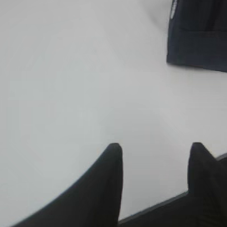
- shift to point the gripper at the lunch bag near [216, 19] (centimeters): 8.1 right and 3.5 up
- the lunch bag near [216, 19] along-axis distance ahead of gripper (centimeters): 26.2
